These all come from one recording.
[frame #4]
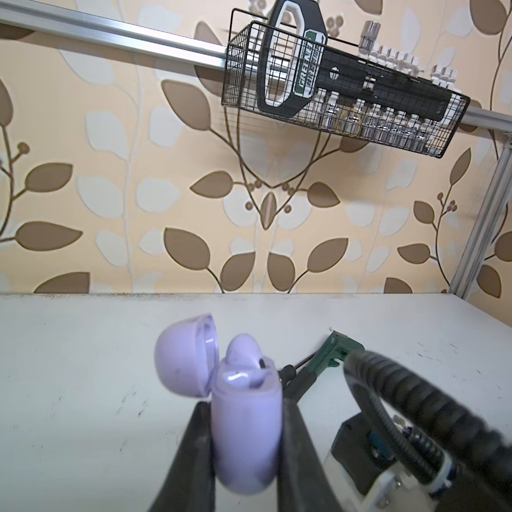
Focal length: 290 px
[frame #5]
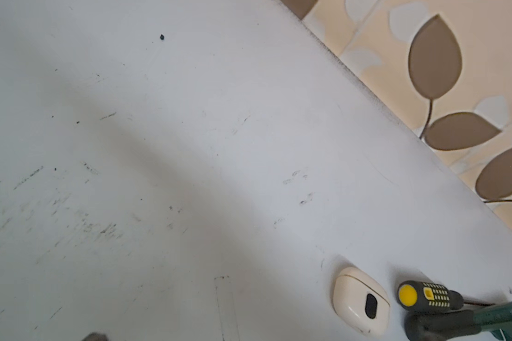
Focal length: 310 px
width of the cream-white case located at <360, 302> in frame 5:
55 millimetres
